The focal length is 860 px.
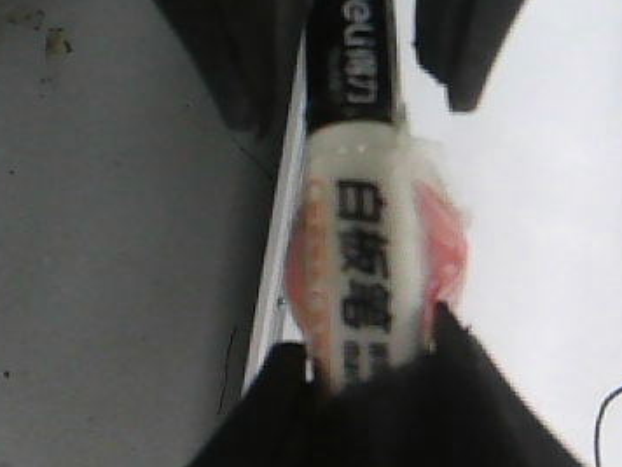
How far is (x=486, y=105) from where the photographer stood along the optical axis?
382 millimetres

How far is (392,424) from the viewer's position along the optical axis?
94mm

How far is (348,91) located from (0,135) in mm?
994

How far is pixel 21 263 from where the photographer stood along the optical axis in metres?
1.05

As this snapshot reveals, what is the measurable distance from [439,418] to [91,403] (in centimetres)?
103.8

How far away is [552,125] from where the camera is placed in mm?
361

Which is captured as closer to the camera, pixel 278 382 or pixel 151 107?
pixel 278 382

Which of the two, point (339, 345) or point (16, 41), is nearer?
point (339, 345)

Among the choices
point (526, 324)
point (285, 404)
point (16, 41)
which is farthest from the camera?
point (16, 41)

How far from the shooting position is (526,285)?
0.36 m

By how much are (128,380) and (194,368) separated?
83 mm

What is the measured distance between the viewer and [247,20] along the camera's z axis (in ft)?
0.35

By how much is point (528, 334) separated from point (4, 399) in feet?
2.73

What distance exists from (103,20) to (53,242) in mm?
284

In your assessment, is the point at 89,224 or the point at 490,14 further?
the point at 89,224

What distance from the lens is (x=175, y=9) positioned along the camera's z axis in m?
0.10

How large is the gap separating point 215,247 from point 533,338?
31.99 inches

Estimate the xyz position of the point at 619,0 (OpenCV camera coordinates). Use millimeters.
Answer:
(130, -98, 350)

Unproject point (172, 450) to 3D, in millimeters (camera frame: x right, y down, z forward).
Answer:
(-172, 269, 1115)

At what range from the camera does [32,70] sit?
105.9cm

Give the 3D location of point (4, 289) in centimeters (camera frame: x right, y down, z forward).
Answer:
(-35.6, 6.3, 104.1)

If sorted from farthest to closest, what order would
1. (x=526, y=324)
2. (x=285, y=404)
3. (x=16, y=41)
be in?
1. (x=16, y=41)
2. (x=526, y=324)
3. (x=285, y=404)

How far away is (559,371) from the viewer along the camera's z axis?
1.123ft
